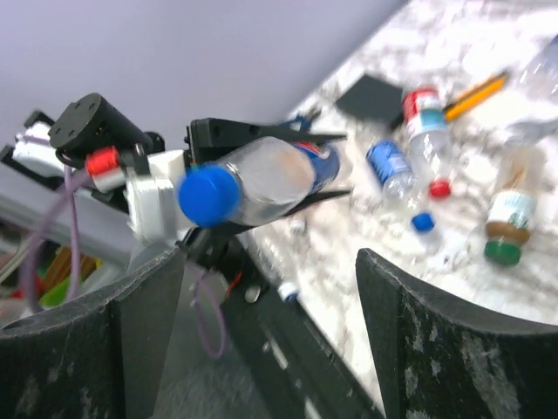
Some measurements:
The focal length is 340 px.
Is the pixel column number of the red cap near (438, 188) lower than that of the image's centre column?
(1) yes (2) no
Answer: (2)
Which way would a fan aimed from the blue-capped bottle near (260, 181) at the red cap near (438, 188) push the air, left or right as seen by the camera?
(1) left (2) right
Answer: (2)
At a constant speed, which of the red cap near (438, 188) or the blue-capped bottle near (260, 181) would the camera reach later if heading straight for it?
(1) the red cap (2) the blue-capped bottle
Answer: (1)
